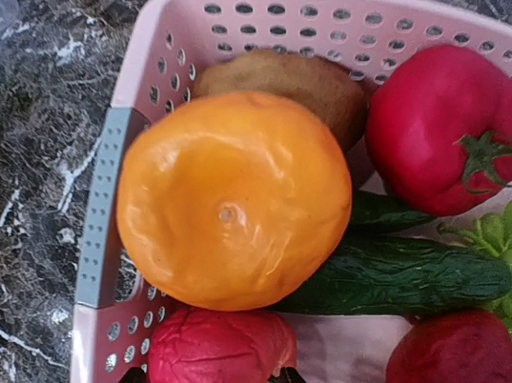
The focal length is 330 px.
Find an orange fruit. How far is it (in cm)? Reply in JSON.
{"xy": [234, 203], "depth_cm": 10.0}
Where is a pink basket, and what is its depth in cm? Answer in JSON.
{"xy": [189, 29], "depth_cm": 14.3}
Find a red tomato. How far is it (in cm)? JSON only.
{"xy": [447, 93], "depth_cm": 9.5}
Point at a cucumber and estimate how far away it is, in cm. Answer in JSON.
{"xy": [376, 273], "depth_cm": 12.7}
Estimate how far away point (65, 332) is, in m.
0.21
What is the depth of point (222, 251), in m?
0.10
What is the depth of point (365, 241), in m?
0.14
